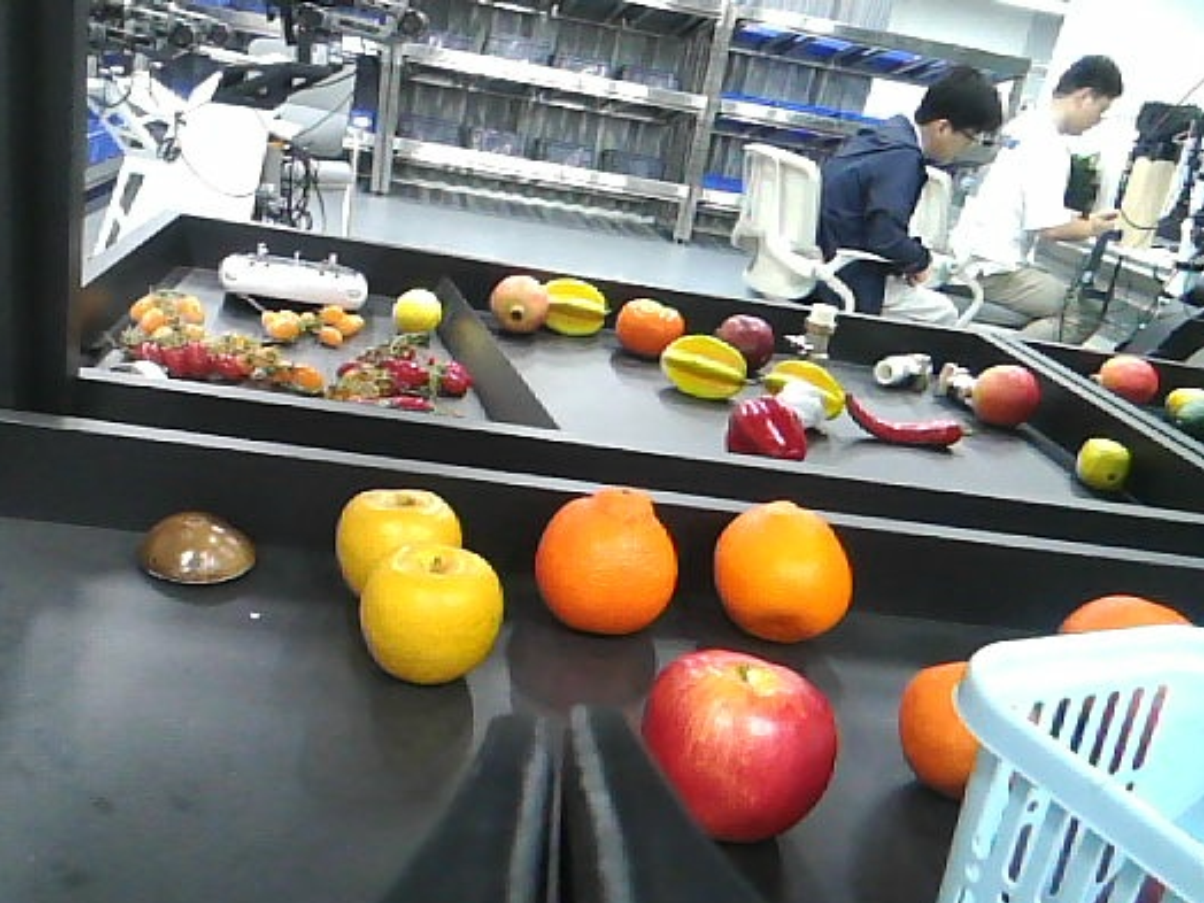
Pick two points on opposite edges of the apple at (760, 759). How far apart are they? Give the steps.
Actual span ≈ 9.6 cm
Opposite edges: (689, 653), (800, 819)
Span in pixels = √((800 − 689)² + (819 − 653)²) = 200 px
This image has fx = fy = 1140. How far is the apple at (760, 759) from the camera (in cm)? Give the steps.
Distance from the camera = focal length × actual span / span in pixels = 1140 × 9.6 / 200 = 54.7 cm
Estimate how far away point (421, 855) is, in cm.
8.6
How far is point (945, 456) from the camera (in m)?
1.316
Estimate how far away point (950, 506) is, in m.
0.973
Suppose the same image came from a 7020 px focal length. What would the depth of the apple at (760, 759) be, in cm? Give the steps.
Distance from the camera = focal length × actual span / span in pixels = 7020 × 9.6 / 200 = 337.0 cm
